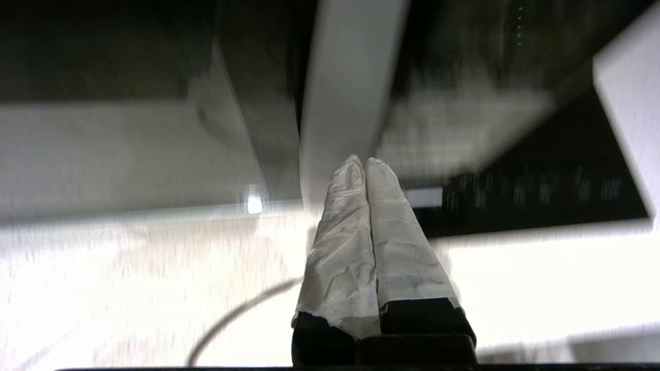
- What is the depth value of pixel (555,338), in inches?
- 12.6in, roughly.
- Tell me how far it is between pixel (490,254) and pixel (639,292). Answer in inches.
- Just about 6.2in.
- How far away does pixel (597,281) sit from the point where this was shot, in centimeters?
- I'd say 34.2cm.
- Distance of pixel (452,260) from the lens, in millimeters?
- Close to 336mm.
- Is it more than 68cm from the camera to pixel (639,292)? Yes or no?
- no
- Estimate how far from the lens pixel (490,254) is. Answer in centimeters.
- Depth: 34.2cm.
